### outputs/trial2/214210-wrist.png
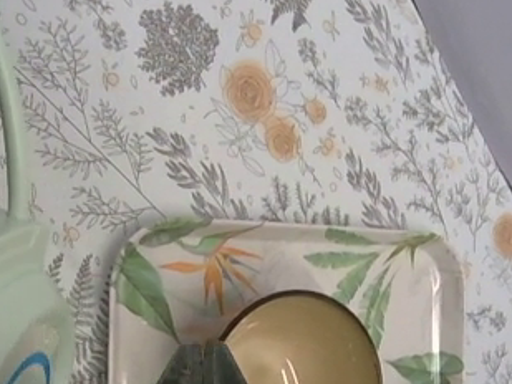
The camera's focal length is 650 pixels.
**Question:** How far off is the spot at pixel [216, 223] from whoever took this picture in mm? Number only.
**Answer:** 418

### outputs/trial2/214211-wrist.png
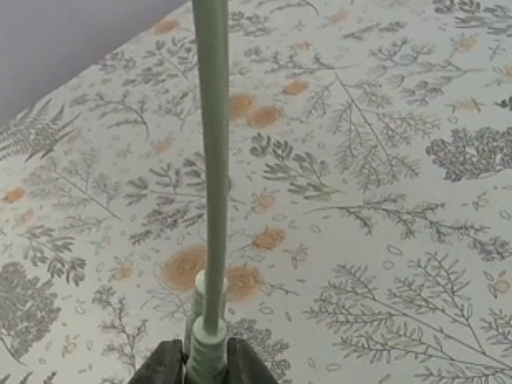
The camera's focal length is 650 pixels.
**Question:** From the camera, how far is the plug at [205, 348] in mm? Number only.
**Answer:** 122

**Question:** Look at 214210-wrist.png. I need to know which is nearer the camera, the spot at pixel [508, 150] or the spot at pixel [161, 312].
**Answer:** spot at pixel [161, 312]

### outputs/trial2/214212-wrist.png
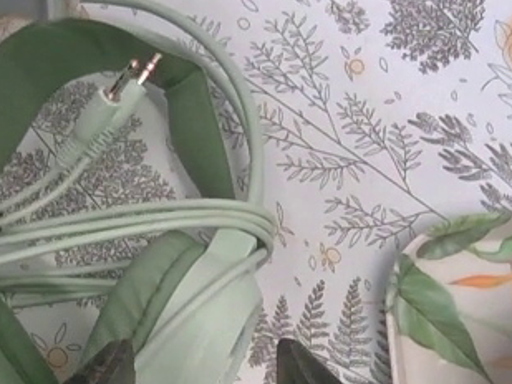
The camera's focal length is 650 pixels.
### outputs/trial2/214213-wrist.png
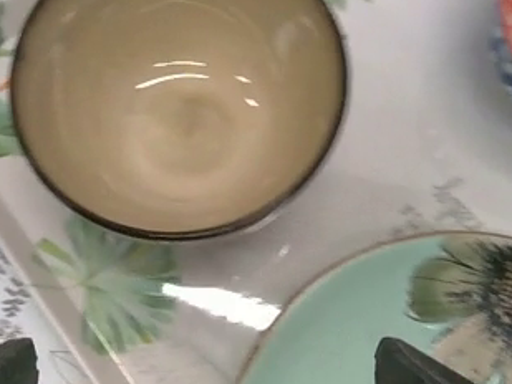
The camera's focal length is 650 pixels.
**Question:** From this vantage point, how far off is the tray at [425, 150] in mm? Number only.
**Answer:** 320

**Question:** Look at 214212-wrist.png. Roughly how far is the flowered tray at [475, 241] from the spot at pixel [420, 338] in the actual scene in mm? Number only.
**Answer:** 56

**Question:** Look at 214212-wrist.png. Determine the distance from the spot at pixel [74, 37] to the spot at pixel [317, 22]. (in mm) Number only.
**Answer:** 126

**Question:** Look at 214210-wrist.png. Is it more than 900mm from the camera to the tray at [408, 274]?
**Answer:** no

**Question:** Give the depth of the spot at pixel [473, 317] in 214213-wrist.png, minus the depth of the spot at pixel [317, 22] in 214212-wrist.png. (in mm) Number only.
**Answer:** -66

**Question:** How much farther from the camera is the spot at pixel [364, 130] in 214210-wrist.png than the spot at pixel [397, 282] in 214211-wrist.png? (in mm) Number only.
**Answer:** 156

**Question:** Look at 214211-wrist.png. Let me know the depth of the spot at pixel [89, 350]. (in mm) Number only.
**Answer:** 400

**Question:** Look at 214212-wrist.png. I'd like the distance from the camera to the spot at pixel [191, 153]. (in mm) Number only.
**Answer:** 315

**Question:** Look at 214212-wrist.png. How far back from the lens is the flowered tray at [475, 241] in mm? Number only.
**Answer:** 330

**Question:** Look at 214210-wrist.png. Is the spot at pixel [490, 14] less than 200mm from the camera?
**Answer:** no

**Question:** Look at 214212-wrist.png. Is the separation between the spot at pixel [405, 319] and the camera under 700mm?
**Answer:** yes

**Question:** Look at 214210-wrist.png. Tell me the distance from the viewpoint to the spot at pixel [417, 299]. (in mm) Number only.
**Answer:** 530

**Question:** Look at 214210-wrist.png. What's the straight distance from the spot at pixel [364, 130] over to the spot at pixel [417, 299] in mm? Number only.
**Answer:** 142

